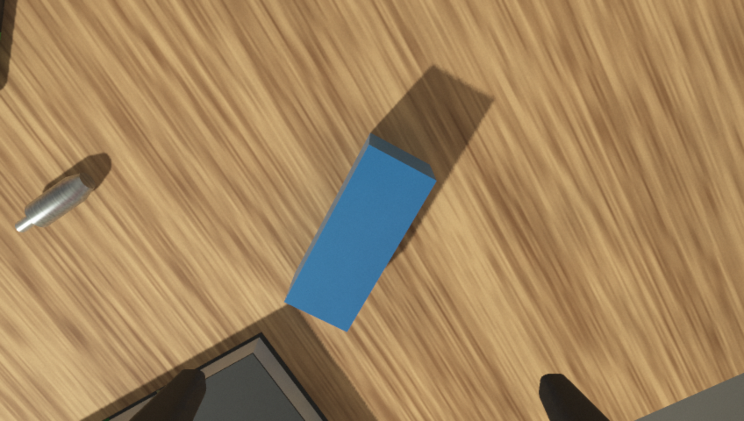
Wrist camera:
Does reaching the plug mean moving the hand left or right?
left
Does reaching the surface at (582, 248) mean moving the hand left or right?
right
Does reaching the surface at (291, 377) mean moving the hand left or right?
left
Does reaching the surface at (741, 40) mean moving the hand left or right?
right
how far is the surface at (741, 40) in front of gripper along the direction its pointing
about 11.7 centimeters
I need the approach-axis distance from the fingertips to the plug.
about 10.5 centimeters
Quick one: depth of the block?
about 20.3 centimeters
